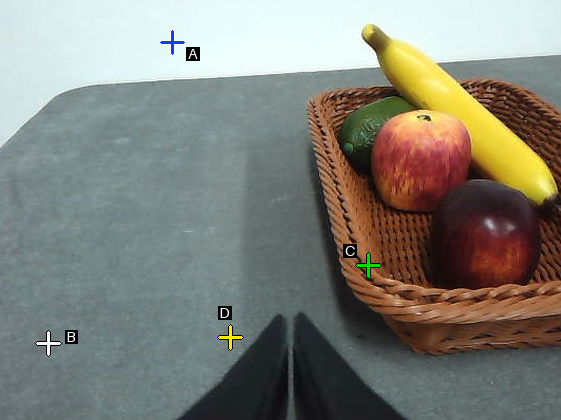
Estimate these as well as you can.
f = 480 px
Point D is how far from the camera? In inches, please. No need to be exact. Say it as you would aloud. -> eleven inches
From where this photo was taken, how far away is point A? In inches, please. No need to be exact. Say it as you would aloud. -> twenty-seven inches
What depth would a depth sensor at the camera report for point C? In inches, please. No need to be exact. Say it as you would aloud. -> nine inches
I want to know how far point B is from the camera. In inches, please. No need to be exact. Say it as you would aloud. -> eleven inches
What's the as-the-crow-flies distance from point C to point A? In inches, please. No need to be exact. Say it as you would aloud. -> twenty-two inches
